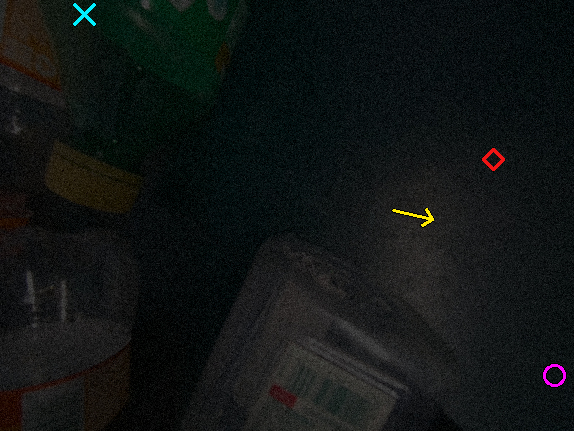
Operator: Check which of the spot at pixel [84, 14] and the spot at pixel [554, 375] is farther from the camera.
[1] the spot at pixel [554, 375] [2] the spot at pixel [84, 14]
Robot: 1
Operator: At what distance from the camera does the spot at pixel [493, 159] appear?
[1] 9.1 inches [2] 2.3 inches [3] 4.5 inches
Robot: 3
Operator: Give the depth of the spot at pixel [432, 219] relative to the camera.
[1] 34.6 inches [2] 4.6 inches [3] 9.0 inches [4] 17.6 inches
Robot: 2
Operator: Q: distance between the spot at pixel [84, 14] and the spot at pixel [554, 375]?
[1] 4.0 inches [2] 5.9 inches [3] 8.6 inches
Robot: 3
